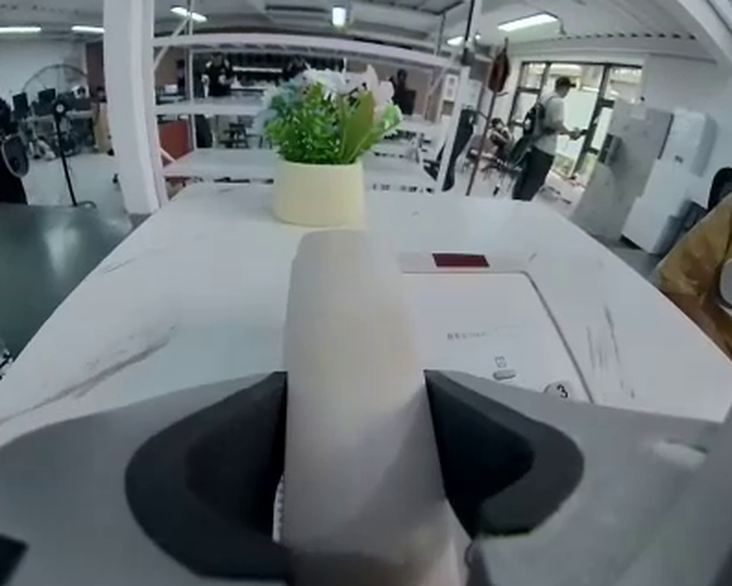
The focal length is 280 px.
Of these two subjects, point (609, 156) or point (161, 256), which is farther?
point (609, 156)

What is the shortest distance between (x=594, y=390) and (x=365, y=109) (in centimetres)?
34.5

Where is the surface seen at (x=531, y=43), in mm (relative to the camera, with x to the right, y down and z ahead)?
(3019, -4184, 3220)

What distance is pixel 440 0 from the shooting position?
3.557ft

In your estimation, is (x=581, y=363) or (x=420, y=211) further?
(x=420, y=211)

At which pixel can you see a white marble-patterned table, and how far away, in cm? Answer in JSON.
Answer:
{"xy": [137, 311], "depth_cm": 19.8}

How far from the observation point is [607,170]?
2598 millimetres

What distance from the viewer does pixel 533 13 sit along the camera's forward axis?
213.3 centimetres

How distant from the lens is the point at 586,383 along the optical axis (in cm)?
19.5

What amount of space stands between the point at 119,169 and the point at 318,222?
6.525 feet

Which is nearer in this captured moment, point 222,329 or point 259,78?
point 222,329

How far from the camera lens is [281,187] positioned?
30.5cm

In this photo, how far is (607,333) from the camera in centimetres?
24.0

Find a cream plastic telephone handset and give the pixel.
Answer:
(352,329)

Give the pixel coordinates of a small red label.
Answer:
(461, 257)

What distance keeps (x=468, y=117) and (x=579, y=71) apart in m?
3.272

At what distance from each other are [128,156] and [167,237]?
1812 millimetres

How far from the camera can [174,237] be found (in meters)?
0.282

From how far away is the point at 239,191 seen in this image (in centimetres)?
39.5

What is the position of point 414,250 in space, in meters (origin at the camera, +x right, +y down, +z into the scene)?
(0.058, -0.049, 0.322)
